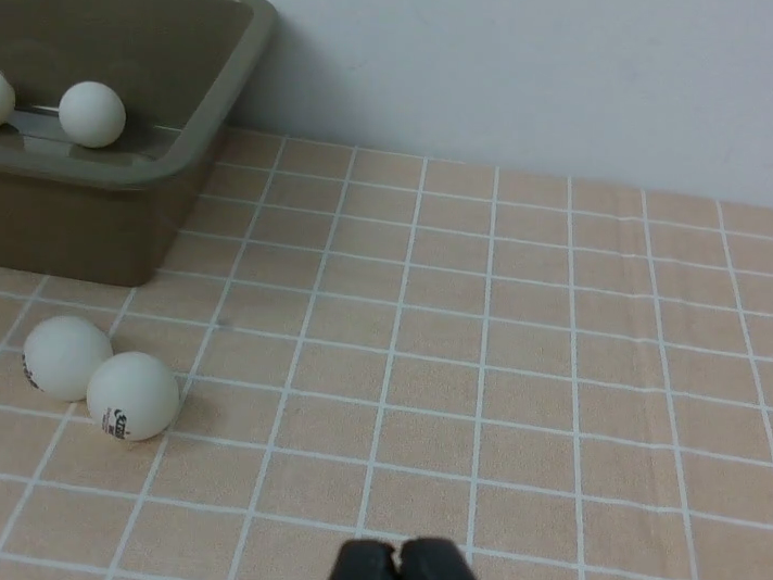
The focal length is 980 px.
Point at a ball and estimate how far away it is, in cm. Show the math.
Position in the image: (66, 351)
Edge pixels: (39, 389), (87, 321)
Size in pixels = √((87 − 39)² + (389 − 321)²) = 83 px
Real size ≈ 3.8 cm
Distance = focal length × real size ÷ size in pixels = 980 × 3.8 ÷ 83 = 44.9 cm
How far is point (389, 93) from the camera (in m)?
0.638
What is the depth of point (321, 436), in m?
0.465
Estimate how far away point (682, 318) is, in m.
0.548
